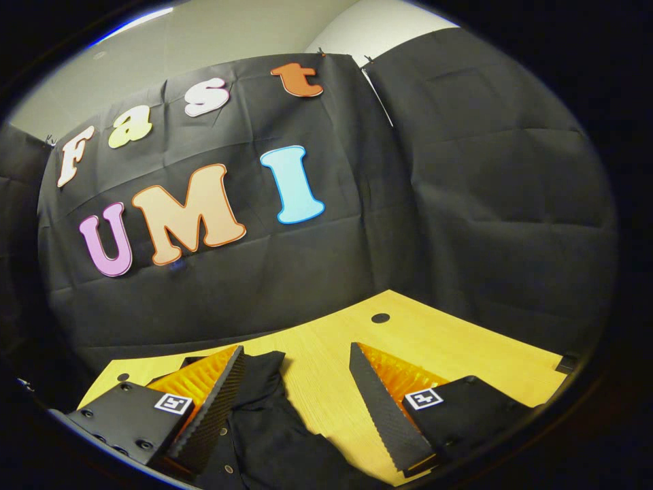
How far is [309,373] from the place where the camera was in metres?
0.401

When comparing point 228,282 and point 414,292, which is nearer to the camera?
point 228,282

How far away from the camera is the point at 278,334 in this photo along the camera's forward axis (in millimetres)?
602

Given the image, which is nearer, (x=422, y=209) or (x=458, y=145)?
(x=458, y=145)

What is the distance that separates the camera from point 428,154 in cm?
81.8

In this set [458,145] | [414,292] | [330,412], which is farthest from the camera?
[414,292]

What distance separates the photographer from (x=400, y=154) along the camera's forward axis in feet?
2.808

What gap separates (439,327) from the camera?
0.466 meters

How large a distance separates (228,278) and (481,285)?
97.0cm

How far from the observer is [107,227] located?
1.715 ft

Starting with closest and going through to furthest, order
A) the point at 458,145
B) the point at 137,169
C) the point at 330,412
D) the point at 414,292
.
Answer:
the point at 330,412 < the point at 137,169 < the point at 458,145 < the point at 414,292

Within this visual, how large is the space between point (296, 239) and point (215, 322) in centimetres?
42.6

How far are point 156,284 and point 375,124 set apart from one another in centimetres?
107.6

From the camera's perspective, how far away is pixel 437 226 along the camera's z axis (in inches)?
34.66

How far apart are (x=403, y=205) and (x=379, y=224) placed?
0.486 ft

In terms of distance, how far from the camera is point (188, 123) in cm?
59.5

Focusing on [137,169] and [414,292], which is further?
[414,292]

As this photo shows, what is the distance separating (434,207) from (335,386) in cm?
83.7

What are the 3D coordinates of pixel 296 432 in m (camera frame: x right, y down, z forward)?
(-0.028, 0.323, 0.224)

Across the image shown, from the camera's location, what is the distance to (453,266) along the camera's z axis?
2.802 ft

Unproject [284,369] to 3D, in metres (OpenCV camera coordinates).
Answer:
(-0.085, 0.319, 0.432)

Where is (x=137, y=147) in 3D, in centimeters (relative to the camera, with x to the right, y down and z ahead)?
(-67.9, -45.8, 54.0)

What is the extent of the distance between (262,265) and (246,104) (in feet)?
2.251
